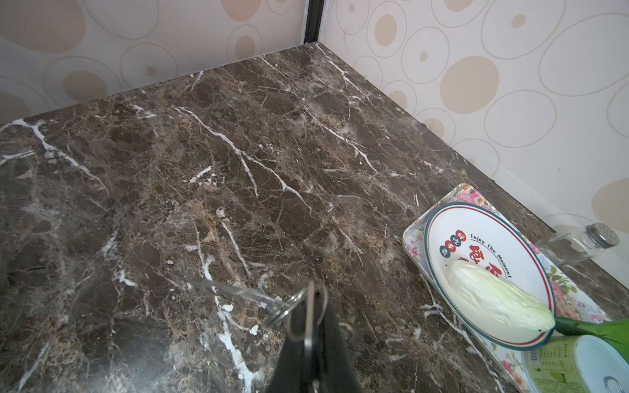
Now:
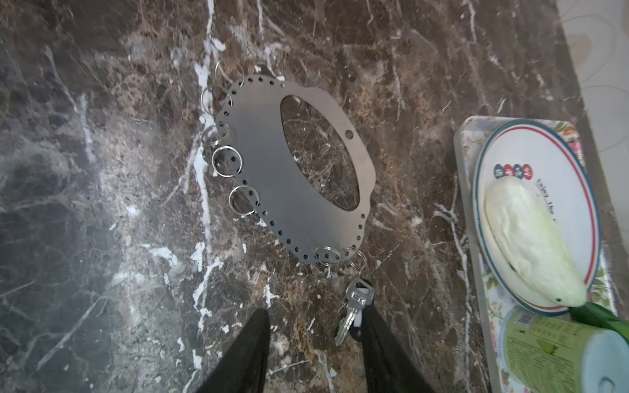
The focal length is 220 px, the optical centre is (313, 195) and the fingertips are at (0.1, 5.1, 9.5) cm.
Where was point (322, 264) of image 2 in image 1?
out of view
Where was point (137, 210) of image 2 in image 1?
out of view
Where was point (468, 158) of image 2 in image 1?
[420, 255]
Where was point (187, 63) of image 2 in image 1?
[214, 339]
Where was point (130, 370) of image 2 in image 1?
out of view
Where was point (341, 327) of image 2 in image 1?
out of view
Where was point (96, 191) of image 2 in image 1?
out of view
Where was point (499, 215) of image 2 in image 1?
[463, 292]
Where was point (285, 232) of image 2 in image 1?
out of view
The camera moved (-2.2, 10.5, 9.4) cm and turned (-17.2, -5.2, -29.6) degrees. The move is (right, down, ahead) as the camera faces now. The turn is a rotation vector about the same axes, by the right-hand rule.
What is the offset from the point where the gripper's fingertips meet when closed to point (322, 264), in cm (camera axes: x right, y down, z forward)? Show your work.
In image 1: out of view, so can't triangulate
Depth ≈ 19.2 cm
Right of the camera ≈ 0.8 cm
Down from the camera ≈ 5.7 cm
From the fingertips = (right, down, depth) - fingertips = (0.8, 5.7, 19.2) - (0.1, 5.1, 9.5) = (0.7, 0.6, 9.7) cm
Between the fingers? no
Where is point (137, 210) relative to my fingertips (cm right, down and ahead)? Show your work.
In image 1: out of view, so can't triangulate
Depth ≈ 15.8 cm
Right of the camera = (x - centre x) · depth / focal length = (137 - 313) · 15.8 / 220 = -12.6 cm
Down from the camera = (y - centre y) · depth / focal length = (210 - 195) · 15.8 / 220 = 1.1 cm
From the fingertips = (right, down, depth) - fingertips = (-12.6, 1.1, 15.8) - (0.1, 5.1, 9.5) = (-12.7, -4.0, 6.3) cm
Between the fingers? no
